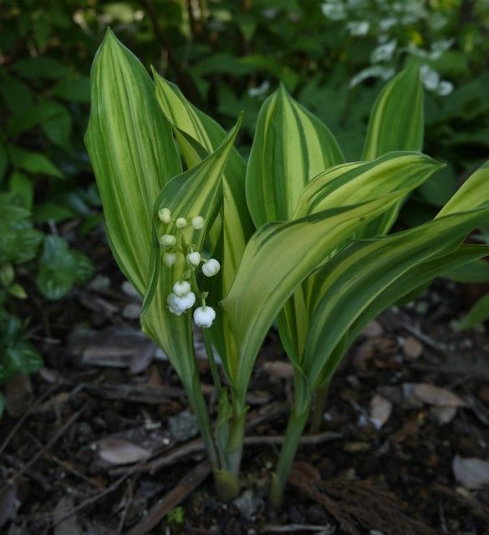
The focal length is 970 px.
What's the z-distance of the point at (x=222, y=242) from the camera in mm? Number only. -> 585
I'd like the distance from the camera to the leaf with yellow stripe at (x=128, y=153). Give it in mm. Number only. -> 566
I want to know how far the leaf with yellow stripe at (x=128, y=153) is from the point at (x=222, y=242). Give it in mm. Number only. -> 78
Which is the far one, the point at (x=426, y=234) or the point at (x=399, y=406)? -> point at (x=399, y=406)
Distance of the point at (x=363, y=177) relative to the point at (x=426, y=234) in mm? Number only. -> 47
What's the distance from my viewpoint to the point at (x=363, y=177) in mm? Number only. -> 531
